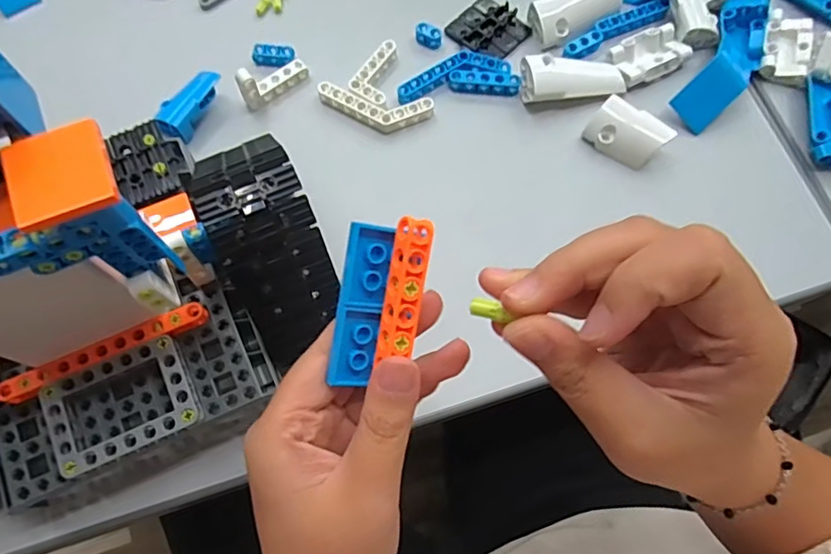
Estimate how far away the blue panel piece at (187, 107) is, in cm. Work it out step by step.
Opposite edges: (210, 71), (174, 135)
Real span ≈ 5.1 cm
Span in the image = √((210 − 174)² + (135 − 71)²) = 73 px
Focal length ≈ 560 px
Depth = focal length × real span ÷ span in the image = 560 × 5.1 ÷ 73 = 39.1 cm
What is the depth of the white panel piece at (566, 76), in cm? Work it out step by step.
Opposite edges: (521, 87), (624, 78)
Real span ≈ 7.1 cm
Span in the image = √((624 − 521)² + (87 − 78)²) = 103 px
Depth = focal length × real span ÷ span in the image = 560 × 7.1 ÷ 103 = 38.6 cm
